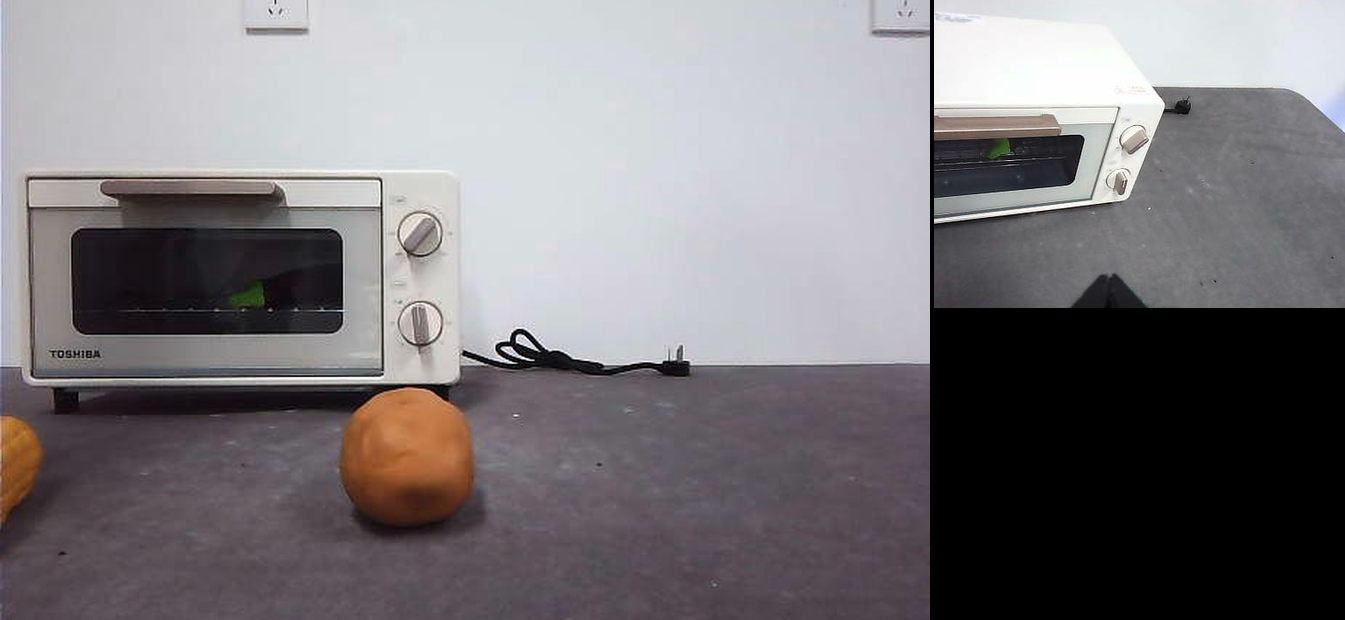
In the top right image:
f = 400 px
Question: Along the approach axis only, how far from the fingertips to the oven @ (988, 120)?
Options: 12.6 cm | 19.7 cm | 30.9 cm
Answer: 30.9 cm

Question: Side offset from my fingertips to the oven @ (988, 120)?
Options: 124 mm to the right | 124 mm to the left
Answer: 124 mm to the left

